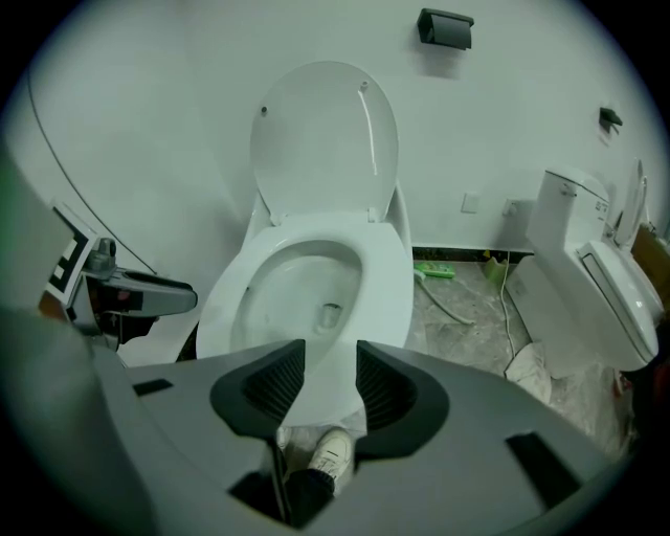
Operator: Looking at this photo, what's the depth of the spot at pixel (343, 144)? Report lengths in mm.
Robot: 307
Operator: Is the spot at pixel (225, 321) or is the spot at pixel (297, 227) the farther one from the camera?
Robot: spot at pixel (297, 227)
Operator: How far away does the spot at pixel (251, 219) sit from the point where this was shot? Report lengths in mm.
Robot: 406
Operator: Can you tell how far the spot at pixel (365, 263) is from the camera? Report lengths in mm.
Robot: 268
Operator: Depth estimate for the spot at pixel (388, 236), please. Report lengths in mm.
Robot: 303
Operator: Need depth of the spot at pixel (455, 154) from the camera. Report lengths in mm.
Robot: 462
